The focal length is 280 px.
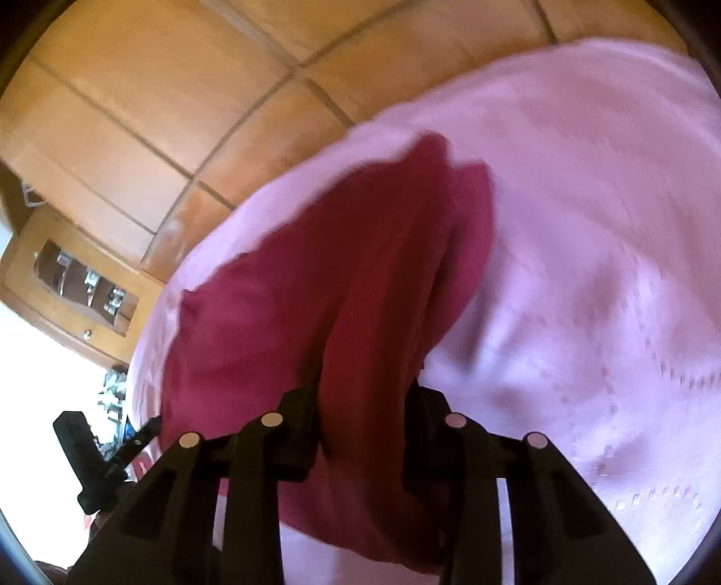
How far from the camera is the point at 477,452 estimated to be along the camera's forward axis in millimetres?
61

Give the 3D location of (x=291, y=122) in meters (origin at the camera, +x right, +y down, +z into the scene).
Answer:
(-0.129, -0.335, 0.445)

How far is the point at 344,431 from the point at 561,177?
0.610 feet

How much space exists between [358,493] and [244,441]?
0.143ft

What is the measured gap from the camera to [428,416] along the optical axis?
79 millimetres

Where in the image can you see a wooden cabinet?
[86,288]

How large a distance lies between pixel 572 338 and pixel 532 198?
0.088 m

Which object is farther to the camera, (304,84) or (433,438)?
(304,84)

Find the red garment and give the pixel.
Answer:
(316, 269)

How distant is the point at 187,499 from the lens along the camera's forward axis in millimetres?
43

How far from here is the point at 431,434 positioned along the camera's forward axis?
7.2 cm

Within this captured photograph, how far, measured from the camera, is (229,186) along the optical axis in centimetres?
60.1

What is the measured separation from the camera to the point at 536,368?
0.112 metres

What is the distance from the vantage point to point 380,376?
9.4 centimetres

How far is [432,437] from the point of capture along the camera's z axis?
2.80 inches

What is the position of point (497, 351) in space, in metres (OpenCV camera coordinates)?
(0.070, 0.027, 0.127)

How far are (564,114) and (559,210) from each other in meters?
0.108

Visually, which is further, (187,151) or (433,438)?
(187,151)

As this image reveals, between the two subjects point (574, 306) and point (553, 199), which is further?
point (553, 199)
